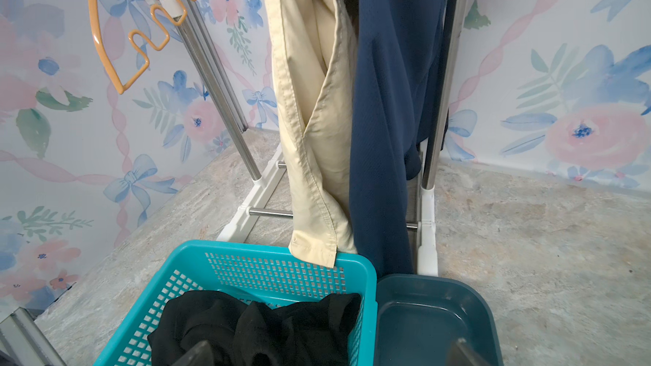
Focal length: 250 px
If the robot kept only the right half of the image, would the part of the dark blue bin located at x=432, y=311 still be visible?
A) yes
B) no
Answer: A
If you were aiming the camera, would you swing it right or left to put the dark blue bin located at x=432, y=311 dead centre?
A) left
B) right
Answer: B
